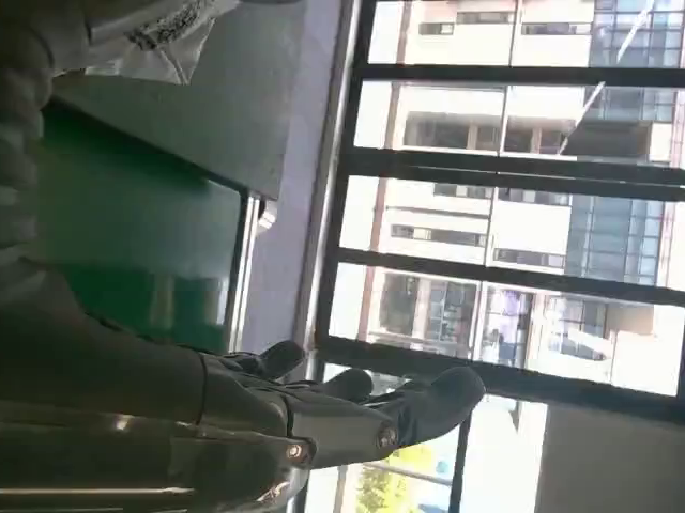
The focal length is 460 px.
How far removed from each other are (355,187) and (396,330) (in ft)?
2.923

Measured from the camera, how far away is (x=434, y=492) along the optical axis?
2.344 m

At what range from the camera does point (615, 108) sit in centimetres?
231.2

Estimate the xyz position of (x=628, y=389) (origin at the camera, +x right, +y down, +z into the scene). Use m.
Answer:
(1.360, 0.634, 2.143)

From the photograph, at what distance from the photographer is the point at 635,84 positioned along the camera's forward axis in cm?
229.1

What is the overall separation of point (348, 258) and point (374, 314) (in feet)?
1.219

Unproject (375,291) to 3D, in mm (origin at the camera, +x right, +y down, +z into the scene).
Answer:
(190, 202, 2688)

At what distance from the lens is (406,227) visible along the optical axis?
2684 millimetres

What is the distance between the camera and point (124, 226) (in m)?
0.474

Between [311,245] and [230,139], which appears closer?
[230,139]

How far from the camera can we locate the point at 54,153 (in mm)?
388

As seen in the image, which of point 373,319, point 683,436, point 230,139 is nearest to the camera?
point 230,139

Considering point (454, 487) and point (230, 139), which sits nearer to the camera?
point (230, 139)

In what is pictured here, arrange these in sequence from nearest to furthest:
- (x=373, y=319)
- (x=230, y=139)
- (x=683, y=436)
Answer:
(x=230, y=139), (x=683, y=436), (x=373, y=319)

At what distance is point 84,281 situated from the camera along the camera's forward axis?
17.18 inches

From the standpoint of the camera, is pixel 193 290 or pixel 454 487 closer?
pixel 193 290

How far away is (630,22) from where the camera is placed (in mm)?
2329

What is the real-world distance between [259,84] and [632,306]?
2243 mm

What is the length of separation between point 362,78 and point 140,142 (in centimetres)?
269.3

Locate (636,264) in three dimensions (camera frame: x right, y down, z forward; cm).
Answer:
(142.4, 3.9, 219.1)

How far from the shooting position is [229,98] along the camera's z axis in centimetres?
54.2

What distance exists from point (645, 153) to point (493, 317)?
3.618ft

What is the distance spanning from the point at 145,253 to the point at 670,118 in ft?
8.445
